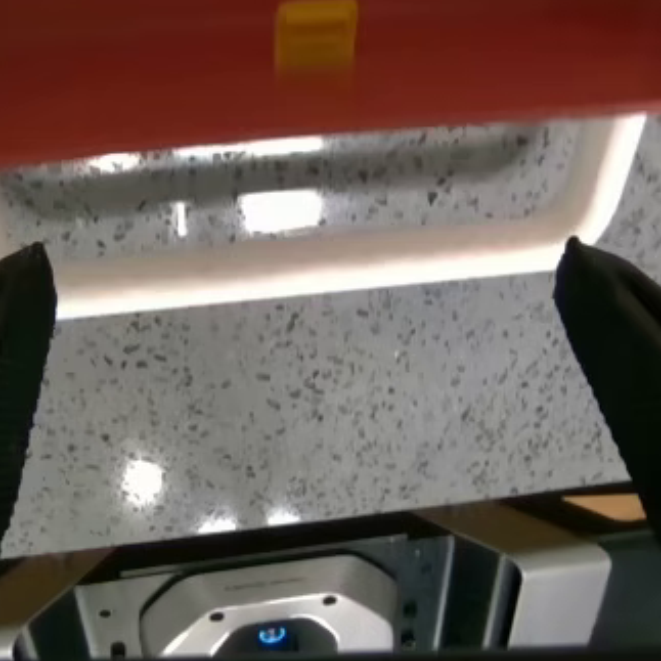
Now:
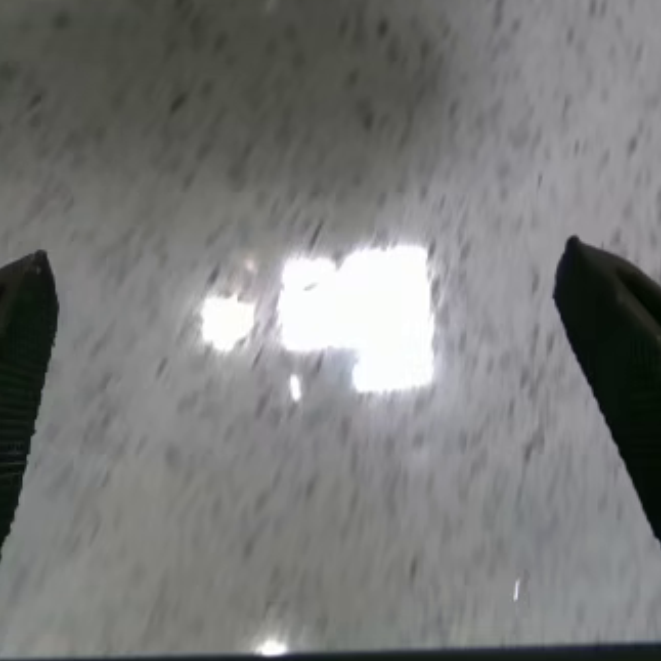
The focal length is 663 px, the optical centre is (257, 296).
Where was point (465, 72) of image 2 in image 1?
out of view
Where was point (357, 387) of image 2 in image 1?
hidden
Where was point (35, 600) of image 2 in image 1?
out of view
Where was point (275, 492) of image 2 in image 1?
[140, 220]
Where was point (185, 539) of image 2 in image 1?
hidden
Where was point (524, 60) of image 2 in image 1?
out of view
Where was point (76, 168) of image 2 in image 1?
out of view
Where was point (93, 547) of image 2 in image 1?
out of view
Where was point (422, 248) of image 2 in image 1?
out of view
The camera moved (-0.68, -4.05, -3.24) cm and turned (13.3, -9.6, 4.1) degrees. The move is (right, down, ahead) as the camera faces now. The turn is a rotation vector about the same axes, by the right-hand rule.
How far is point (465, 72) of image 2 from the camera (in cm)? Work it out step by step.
Match in image 1: out of view, so can't triangulate
Estimated depth ~ 17.0 cm
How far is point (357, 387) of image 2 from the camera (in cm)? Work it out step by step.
Match in image 1: hidden, so can't triangulate
Estimated depth ~ 20.1 cm
